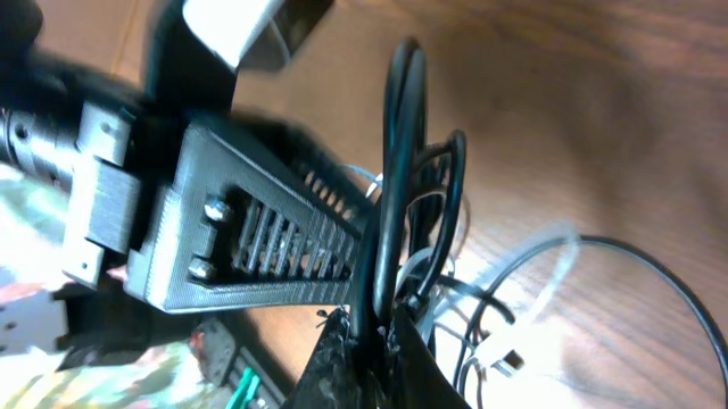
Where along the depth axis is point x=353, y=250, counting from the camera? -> 5.0 in
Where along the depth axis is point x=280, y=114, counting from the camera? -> 17.6 in
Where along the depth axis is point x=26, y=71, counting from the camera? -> 5.3 in
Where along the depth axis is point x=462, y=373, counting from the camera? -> 11.3 in
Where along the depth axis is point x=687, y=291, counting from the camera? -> 8.4 in
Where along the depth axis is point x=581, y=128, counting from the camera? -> 10.0 in
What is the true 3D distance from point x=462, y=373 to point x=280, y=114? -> 13.3 in
